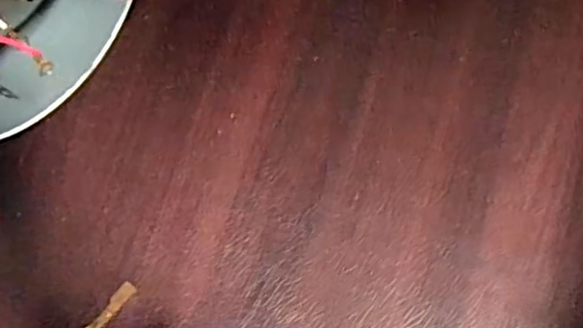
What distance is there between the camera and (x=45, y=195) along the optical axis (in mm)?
344

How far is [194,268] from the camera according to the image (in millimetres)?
316

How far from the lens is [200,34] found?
36.4 centimetres

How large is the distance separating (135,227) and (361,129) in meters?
0.133

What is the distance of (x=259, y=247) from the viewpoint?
316 mm

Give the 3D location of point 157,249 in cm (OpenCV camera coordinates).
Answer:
(-7.1, 4.6, 32.3)

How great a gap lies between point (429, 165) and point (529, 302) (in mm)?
87

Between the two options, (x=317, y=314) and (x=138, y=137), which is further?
(x=138, y=137)

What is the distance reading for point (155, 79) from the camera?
1.178 ft

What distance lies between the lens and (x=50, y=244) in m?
0.335

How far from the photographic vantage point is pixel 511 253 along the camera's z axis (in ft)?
0.970

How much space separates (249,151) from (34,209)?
0.404ft

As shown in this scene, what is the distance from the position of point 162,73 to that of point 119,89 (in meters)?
0.027

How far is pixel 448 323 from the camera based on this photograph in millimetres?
289

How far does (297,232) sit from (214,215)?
0.046m

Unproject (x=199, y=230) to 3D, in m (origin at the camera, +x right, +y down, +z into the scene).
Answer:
(-0.049, 0.036, 0.323)

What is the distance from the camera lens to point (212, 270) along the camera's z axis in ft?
1.033

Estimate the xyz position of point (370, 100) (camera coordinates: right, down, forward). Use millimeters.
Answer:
(44, -35, 332)

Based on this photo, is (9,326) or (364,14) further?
(364,14)

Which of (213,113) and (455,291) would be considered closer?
(455,291)

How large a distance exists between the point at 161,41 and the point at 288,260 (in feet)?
0.501
